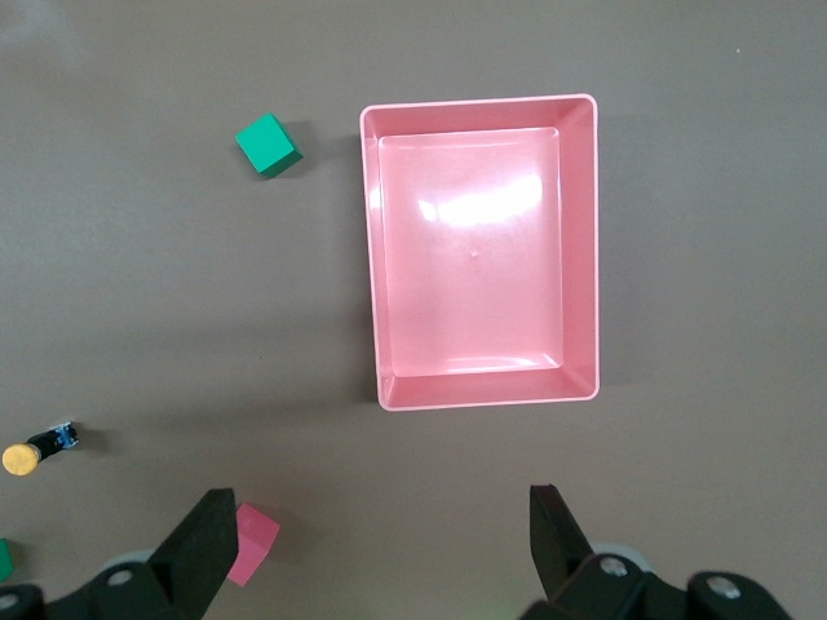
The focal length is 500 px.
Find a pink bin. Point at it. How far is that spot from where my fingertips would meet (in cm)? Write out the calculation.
Where the fingertips would meet: pixel (383, 494), depth ≈ 16.4 cm
Pink bin: pixel (579, 247), depth ≈ 57.0 cm
Forward = object depth - fingertip depth = 57.0 - 16.4 = 40.6 cm
Right of the fingertips ≈ 19.7 cm
Down from the fingertips ≈ -13.4 cm
Distance = sqrt(forward^2 + right^2 + down^2) = sqrt(40.6^2 + 19.7^2 + (-13.4)^2) = 47.1 cm
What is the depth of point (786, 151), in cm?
60.1
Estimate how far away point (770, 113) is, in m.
0.595
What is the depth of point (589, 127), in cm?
51.6
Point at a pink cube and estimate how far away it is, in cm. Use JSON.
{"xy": [252, 543], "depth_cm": 61.0}
